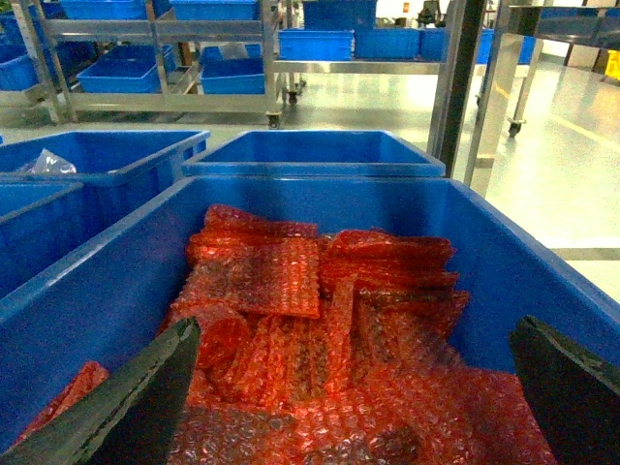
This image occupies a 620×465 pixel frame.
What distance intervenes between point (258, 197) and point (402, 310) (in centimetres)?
23.1

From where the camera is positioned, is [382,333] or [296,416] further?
[382,333]

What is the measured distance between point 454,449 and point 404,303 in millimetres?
197

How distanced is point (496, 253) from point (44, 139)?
0.921 meters

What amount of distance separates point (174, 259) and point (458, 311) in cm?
30.0

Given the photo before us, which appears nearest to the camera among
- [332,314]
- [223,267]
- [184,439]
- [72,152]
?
[184,439]

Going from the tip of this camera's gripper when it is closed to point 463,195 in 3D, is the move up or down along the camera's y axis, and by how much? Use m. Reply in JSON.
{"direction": "up", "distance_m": 0.075}

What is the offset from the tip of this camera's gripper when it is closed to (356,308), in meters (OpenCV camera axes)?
(0.031, 0.043, 0.283)

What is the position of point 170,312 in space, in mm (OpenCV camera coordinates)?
(-143, 70, 382)

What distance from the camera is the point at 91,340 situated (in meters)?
0.267

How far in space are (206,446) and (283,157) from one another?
788 mm

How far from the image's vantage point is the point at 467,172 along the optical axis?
770 mm

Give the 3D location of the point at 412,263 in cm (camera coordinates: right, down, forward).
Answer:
(10.4, 2.4, 42.1)

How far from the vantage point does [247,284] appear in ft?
1.245

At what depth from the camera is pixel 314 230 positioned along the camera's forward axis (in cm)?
47.2

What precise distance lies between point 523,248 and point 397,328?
13.3 centimetres

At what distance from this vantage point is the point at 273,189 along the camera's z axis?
1.627 ft

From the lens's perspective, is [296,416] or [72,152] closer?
[296,416]

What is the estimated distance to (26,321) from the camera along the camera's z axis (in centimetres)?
21.4

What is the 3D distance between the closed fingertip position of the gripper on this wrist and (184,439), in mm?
156

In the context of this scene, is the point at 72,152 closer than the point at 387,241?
No

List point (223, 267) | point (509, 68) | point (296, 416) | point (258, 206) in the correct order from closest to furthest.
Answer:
1. point (296, 416)
2. point (223, 267)
3. point (258, 206)
4. point (509, 68)

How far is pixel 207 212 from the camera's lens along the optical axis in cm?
46.3

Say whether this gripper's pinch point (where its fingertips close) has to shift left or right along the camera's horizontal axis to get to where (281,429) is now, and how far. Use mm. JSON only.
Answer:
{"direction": "left", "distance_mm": 30}

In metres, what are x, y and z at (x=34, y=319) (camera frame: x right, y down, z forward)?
(-0.160, 0.044, 0.220)

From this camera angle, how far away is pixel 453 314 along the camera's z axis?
400mm

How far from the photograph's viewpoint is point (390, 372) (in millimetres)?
283
